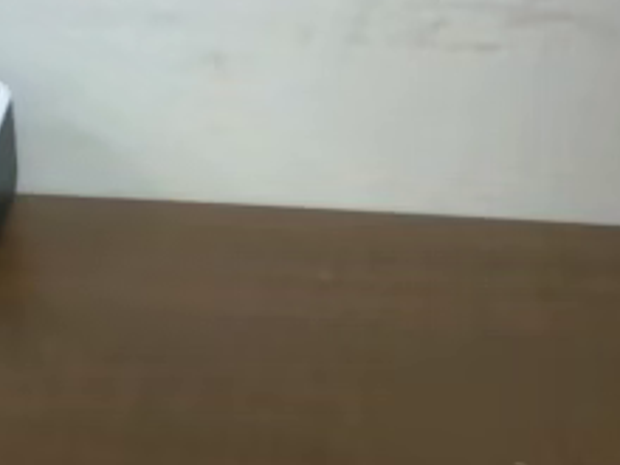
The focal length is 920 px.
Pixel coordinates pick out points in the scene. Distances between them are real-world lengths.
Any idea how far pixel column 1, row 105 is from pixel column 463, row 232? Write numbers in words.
thirty centimetres
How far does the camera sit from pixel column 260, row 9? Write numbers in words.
fifty-eight centimetres
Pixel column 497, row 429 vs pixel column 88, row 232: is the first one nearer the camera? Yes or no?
yes
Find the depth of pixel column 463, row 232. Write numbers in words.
sixty-one centimetres
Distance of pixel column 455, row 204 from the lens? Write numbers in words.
sixty-three centimetres
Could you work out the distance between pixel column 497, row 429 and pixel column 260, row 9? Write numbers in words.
thirty centimetres
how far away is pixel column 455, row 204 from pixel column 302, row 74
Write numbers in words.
thirteen centimetres
